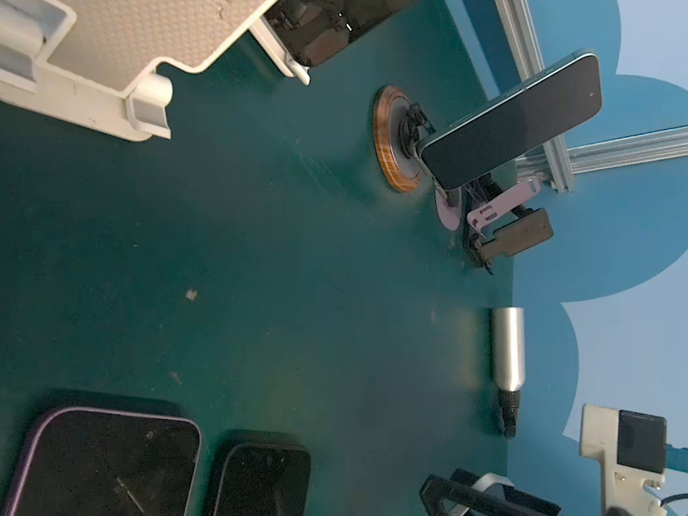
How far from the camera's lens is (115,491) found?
0.18 metres

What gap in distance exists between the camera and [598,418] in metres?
0.26

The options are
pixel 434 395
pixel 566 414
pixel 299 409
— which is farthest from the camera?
pixel 566 414

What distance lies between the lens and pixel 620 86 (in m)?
0.68

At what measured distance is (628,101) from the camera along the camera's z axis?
2.291ft

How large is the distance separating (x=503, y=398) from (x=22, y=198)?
1.998ft

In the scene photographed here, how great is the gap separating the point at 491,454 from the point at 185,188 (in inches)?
21.87

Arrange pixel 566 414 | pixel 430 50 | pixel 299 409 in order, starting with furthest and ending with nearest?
pixel 566 414 → pixel 430 50 → pixel 299 409

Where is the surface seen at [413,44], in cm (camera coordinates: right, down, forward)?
(7.6, -21.0, 47.3)

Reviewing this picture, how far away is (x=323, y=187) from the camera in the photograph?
1.051ft

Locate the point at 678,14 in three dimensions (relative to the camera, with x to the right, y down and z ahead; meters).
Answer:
(0.443, -0.299, 0.560)

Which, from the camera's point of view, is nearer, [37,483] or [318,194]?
[37,483]

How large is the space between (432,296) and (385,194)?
0.13 m

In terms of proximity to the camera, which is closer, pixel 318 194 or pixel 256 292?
pixel 256 292

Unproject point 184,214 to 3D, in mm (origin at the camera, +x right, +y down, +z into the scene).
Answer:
(-79, -19, 227)

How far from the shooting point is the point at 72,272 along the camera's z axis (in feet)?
0.60

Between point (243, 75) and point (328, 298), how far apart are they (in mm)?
144

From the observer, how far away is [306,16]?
0.813ft

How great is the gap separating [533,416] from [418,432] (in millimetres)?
417

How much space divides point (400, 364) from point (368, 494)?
104 mm

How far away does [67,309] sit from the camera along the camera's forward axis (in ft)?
0.59

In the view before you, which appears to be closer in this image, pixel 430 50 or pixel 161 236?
pixel 161 236

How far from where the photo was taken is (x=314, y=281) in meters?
0.31
